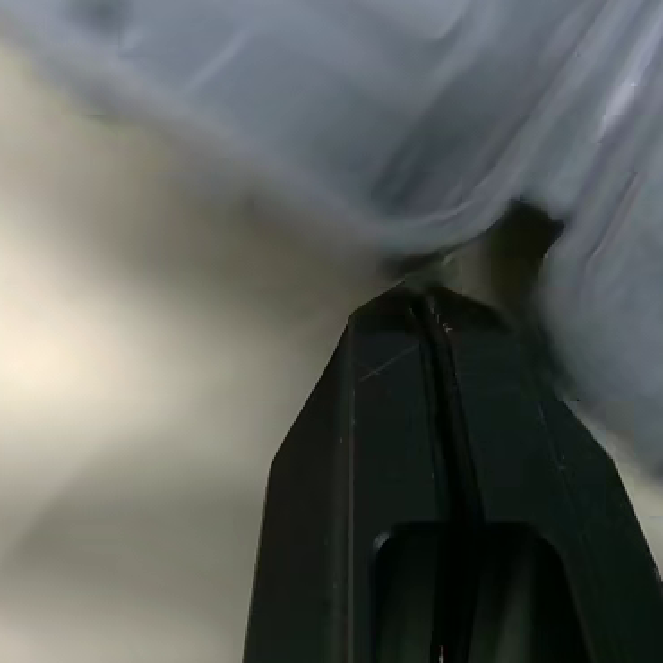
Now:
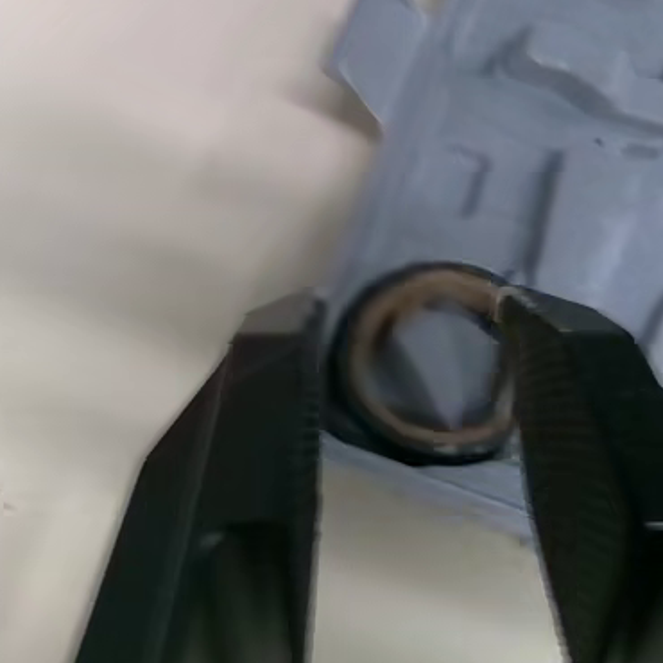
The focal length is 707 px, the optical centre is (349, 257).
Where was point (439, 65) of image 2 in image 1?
out of view
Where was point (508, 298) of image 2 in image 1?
on the gripper
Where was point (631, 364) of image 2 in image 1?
on the gripper
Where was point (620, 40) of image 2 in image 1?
out of view
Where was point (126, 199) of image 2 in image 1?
out of view
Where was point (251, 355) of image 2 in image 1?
on the gripper
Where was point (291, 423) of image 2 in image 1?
on the gripper
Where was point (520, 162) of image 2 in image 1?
out of view
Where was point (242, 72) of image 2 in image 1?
out of view
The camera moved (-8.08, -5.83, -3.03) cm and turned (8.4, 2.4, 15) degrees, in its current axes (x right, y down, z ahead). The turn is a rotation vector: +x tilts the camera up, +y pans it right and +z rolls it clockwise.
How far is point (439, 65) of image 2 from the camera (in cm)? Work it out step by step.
Same point in image 1: out of view, so can't triangulate
Depth by eye ~ 19.4 cm
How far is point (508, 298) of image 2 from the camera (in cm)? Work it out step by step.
Same point in image 1: it moves with the camera, so can't triangulate
Depth by eye ~ 10.1 cm
